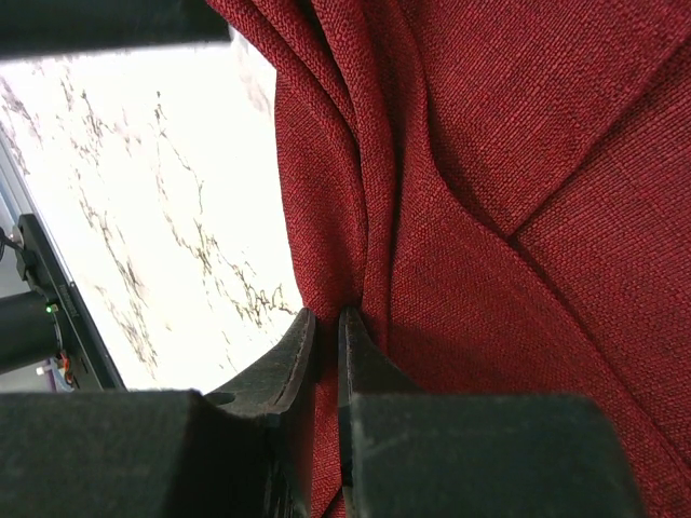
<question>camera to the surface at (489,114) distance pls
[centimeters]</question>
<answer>Approximately 10.1 cm</answer>
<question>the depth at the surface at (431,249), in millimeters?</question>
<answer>Approximately 117 mm</answer>
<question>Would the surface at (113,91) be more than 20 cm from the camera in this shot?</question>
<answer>Yep</answer>
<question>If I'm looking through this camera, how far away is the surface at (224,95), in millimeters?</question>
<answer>Approximately 179 mm</answer>
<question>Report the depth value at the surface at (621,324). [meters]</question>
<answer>Approximately 0.096 m</answer>
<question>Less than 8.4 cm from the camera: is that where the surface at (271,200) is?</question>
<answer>Nope</answer>
